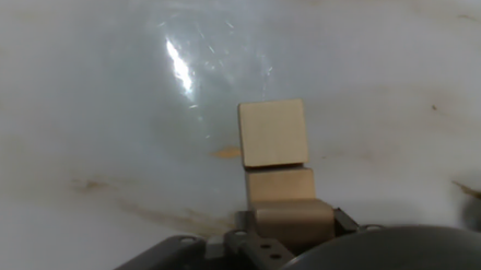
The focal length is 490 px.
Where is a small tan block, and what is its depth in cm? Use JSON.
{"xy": [271, 120], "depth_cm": 22.8}
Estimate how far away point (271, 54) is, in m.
0.258
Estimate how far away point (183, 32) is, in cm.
26.1
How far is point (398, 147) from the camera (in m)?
0.252
